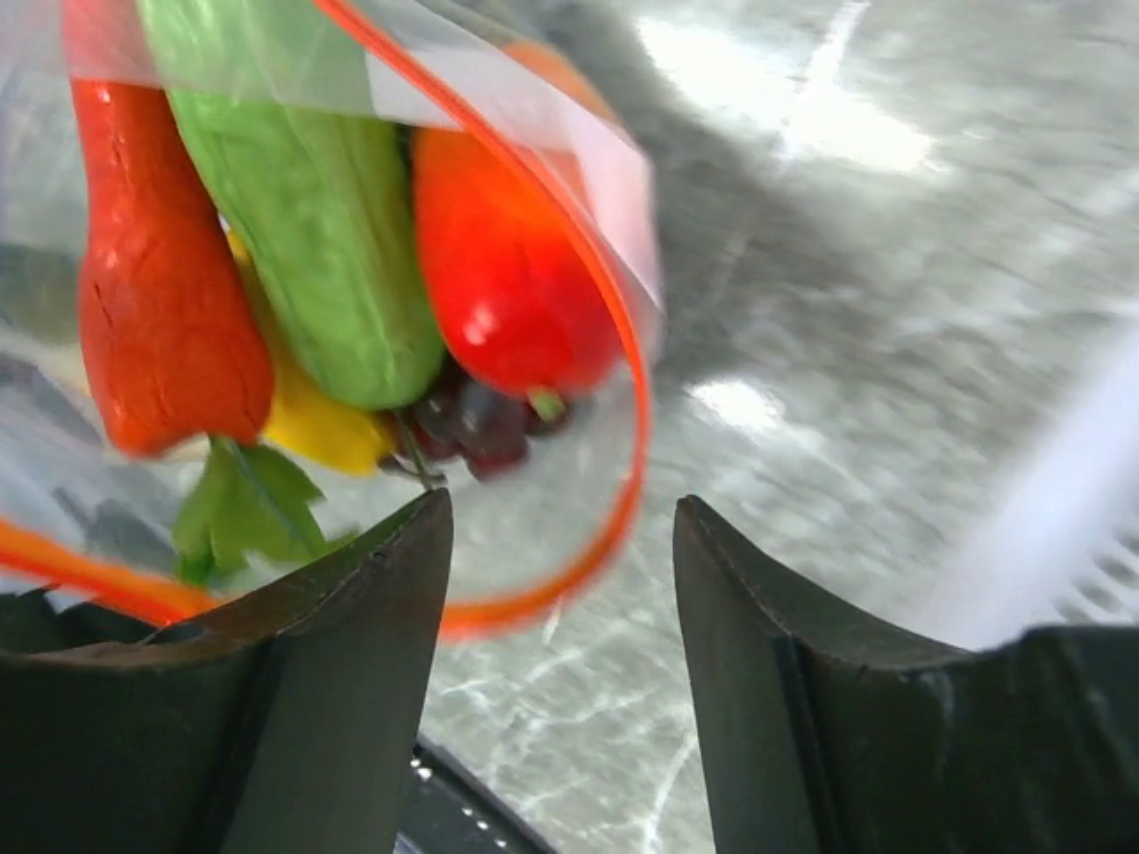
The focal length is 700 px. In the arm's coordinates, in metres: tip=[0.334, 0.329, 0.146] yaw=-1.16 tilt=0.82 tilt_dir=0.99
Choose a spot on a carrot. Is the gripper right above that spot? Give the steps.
Carrot: pixel (175, 356)
Spot straight below the gripper: (749, 408)
Error right in the image ≈ -0.086 m
Error up in the image ≈ 0.031 m
Image right, in the arm's axes = (cos(yaw), sin(yaw)) = (cos(-1.16), sin(-1.16)) = (0.399, -0.917)
Image up, in the arm's axes = (-sin(yaw), cos(yaw)) = (0.917, 0.399)
Move = error right × image right + error up × image up = -0.086 × (0.399, -0.917) + 0.031 × (0.917, 0.399) = (-0.006, 0.091) m
Target = tip + move = (0.334, 0.329) + (-0.006, 0.091) = (0.328, 0.420) m
Distance to move = √((-0.006)² + 0.091²) = 0.091 m
Lined up (within 0.02 m)? 0.091 ≥ 0.02, so no
